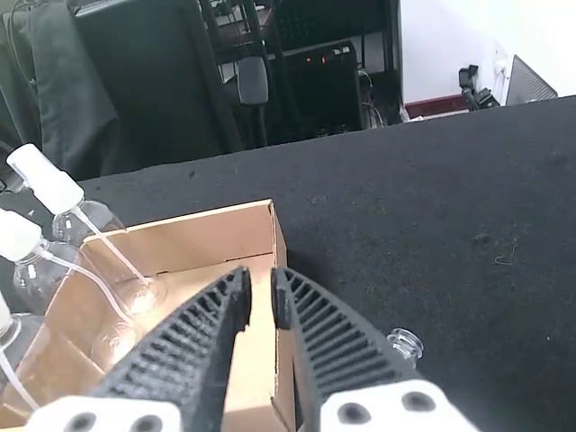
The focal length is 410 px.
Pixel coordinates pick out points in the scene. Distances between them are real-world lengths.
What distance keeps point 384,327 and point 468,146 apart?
0.610 feet

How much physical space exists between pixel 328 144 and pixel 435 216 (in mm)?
138

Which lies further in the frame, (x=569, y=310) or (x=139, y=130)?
(x=139, y=130)

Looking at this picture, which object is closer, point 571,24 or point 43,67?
point 43,67

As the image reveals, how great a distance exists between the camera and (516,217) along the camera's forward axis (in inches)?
11.12

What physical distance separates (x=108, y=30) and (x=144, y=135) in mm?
136

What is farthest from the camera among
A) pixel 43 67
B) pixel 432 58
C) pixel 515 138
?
pixel 432 58

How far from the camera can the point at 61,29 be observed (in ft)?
1.565

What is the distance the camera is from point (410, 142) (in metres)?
0.369

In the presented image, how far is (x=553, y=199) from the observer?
0.935ft

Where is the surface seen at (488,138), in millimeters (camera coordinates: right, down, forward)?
(175, -64, 348)

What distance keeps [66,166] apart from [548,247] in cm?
51.4

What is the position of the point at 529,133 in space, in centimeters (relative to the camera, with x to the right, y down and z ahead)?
(20.4, -6.6, 33.8)

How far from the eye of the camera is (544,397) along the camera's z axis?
7.87 inches

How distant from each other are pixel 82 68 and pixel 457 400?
505 millimetres

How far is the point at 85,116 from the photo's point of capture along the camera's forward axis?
19.83 inches

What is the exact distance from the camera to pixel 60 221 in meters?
0.258

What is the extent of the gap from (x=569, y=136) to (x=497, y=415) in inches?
9.31

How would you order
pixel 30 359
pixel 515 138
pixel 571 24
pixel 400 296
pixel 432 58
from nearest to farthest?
pixel 30 359 → pixel 400 296 → pixel 515 138 → pixel 571 24 → pixel 432 58

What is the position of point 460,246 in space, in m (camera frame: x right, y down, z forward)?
(0.121, 0.022, 0.277)

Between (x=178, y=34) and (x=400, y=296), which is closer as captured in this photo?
(x=400, y=296)

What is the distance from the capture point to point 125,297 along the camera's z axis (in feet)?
1.022

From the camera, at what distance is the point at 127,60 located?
510 mm
